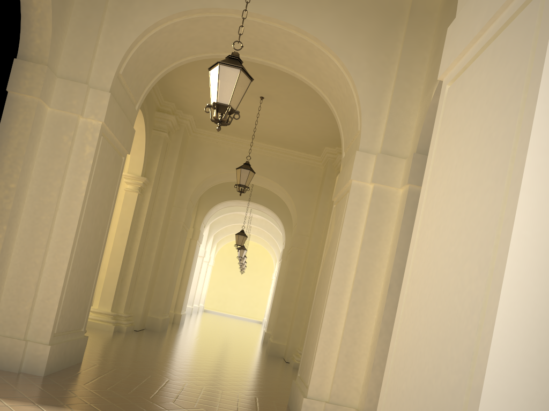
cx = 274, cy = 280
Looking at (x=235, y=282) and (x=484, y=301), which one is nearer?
(x=484, y=301)

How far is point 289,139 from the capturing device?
560 inches

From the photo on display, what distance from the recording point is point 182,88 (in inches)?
480

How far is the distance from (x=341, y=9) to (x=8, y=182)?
17.0ft

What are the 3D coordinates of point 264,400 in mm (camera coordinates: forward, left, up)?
(7823, 174, -2008)

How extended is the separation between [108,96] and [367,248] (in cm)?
417

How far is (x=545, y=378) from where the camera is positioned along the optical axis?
2130 millimetres

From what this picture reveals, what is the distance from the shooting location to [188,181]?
15.1 meters

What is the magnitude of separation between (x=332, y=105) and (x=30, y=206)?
5.04m

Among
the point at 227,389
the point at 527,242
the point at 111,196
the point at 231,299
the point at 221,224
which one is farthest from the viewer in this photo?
the point at 231,299

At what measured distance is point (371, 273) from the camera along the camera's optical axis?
6.57m

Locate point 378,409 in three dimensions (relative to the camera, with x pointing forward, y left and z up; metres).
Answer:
(3.46, -0.76, -0.95)

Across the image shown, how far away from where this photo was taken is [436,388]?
2.57 metres

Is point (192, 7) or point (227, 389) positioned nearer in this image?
point (192, 7)

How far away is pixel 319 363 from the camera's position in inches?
259

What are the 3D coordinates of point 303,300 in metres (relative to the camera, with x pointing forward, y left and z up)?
(14.12, -0.86, -0.61)

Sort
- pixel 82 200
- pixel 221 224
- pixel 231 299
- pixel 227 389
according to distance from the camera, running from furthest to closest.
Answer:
pixel 231 299 > pixel 221 224 > pixel 227 389 > pixel 82 200

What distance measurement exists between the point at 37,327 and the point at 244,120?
9139 mm

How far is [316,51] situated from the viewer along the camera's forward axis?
7.09m

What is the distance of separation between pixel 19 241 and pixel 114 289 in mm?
6524

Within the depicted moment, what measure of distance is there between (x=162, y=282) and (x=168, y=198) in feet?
8.88

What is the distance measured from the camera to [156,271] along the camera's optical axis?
1467cm

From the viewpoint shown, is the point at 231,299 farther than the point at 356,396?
Yes
